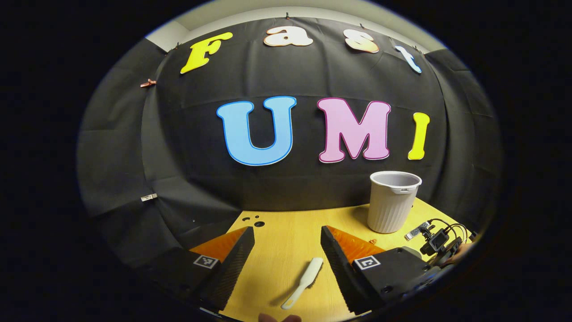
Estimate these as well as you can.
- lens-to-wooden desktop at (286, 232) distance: 22 in
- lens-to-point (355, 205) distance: 27 in
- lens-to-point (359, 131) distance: 21 in
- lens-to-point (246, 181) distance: 25 in
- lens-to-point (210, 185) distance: 26 in
